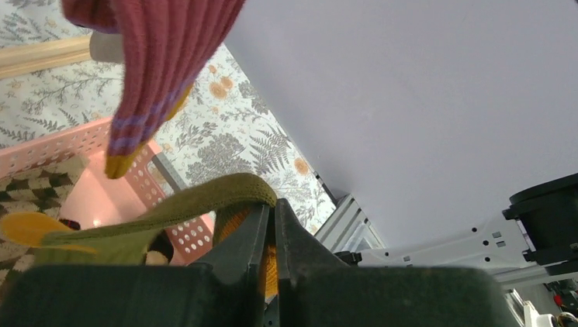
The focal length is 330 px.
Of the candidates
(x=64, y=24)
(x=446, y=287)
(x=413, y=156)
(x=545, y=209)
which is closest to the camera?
(x=446, y=287)

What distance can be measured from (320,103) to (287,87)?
0.298 feet

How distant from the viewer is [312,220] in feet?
2.234

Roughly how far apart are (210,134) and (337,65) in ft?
1.039

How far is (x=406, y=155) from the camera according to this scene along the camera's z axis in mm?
721

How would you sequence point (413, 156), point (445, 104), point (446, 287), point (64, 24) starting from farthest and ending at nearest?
point (413, 156), point (445, 104), point (64, 24), point (446, 287)

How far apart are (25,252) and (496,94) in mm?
717

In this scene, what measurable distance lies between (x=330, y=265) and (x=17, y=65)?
1.627 feet

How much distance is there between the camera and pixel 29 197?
34.7 centimetres

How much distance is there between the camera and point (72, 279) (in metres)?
0.032

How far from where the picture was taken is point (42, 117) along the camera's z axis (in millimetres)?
408

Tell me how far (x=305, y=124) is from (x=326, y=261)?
2.395 ft

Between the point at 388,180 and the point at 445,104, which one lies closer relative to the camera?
the point at 445,104

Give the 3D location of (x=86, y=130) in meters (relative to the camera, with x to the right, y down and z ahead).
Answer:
(-0.225, -0.037, 0.361)

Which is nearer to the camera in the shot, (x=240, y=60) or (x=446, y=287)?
(x=446, y=287)

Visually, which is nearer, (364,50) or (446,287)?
(446,287)

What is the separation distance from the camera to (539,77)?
1.853 feet

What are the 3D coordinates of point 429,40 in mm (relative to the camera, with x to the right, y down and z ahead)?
(259, -227, 620)

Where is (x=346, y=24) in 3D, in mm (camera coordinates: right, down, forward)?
(116, -283, 678)

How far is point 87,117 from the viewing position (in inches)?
17.70

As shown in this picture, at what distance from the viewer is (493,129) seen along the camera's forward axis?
24.64 inches

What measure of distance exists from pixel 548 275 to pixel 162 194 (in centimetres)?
45.5

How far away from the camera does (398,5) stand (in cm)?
62.3
